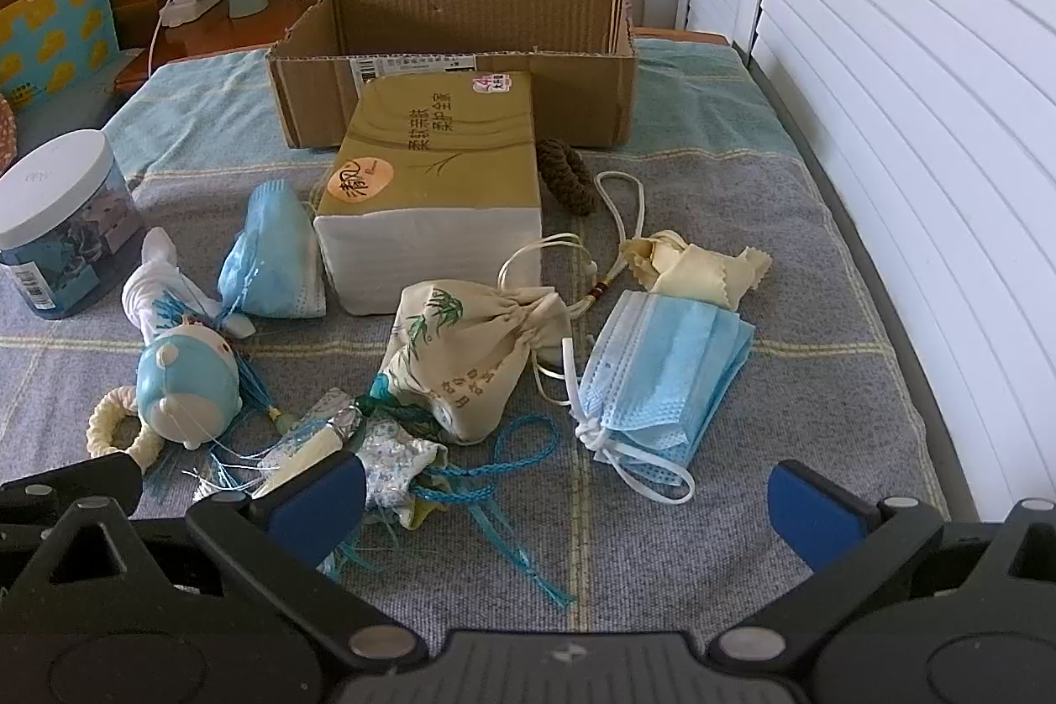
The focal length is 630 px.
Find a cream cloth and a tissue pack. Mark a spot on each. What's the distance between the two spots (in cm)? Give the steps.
Cream cloth: at (696, 262), depth: about 25.9 cm
Tissue pack: at (436, 182), depth: about 25.4 cm
Offset across the image: about 11.4 cm
Depth offset = 25.9 - 25.4 = 0.5 cm
Straight-line distance = sqrt(offset across the image^2 + depth offset^2) = sqrt(11.4^2 + 0.5^2) = 11.4 cm
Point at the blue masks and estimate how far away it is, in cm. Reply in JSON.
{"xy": [663, 375], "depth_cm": 22.6}
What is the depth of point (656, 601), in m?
0.196
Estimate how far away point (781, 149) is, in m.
0.388
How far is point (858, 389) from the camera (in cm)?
26.0
